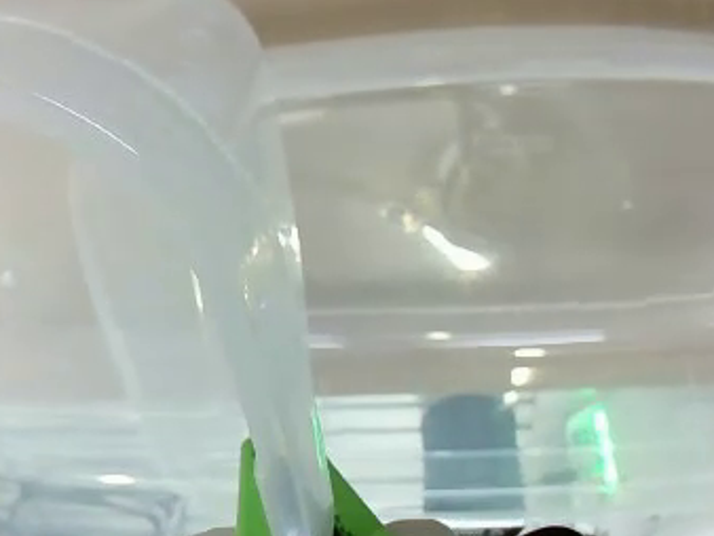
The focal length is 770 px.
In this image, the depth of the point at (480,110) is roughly 0.33 meters.
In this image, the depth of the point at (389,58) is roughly 0.31 meters.
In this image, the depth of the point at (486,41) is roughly 0.31 meters.
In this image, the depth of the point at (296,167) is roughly 0.35 meters.
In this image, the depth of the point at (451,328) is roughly 0.40 meters.
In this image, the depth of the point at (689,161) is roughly 0.34 meters.
